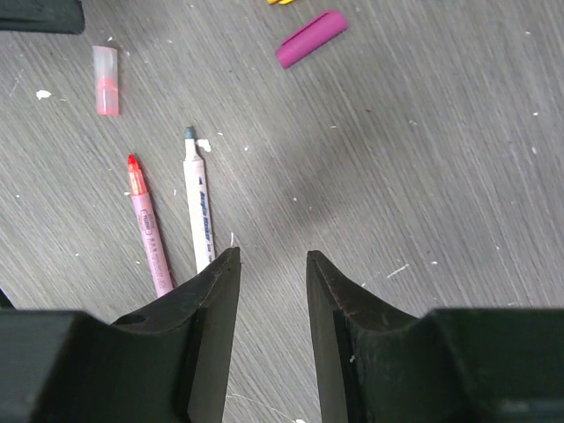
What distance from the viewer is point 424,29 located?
0.643 feet

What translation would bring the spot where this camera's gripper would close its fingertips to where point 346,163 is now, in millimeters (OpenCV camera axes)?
(46, -51, 68)

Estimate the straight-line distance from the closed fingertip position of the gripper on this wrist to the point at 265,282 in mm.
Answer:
97

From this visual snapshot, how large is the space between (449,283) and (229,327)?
0.180 meters

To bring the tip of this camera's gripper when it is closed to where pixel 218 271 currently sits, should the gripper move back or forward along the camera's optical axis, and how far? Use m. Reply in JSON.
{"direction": "back", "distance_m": 0.037}

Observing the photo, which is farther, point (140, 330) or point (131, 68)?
point (131, 68)

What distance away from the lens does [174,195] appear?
0.229m

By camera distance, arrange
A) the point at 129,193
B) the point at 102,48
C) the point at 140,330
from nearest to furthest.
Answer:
the point at 140,330, the point at 102,48, the point at 129,193

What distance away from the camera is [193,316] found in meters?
0.076

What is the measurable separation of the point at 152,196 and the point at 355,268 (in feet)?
0.476

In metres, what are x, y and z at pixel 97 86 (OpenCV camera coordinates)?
(-0.107, -0.077, 0.205)

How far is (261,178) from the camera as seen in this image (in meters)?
0.223

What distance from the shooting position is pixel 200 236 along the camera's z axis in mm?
228

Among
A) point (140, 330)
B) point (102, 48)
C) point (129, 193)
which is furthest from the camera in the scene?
point (129, 193)

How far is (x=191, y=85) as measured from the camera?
0.211 meters

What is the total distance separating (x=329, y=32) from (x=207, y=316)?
17.3 cm

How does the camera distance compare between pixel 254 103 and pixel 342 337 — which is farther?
pixel 254 103

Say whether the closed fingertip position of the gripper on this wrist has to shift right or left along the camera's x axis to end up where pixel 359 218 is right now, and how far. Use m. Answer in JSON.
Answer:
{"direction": "right", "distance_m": 0.056}

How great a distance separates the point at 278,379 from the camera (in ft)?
0.860

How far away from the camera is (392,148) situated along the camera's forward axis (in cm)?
21.4

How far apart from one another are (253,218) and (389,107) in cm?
10.9

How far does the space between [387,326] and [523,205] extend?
203 millimetres

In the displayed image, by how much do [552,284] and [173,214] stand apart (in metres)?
0.260

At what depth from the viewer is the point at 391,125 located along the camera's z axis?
0.691 feet

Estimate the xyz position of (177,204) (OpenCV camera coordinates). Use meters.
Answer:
(-0.066, -0.007, 0.231)

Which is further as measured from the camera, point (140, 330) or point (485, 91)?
point (485, 91)

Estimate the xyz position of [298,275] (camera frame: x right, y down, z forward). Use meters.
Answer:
(0.014, 0.041, 0.239)
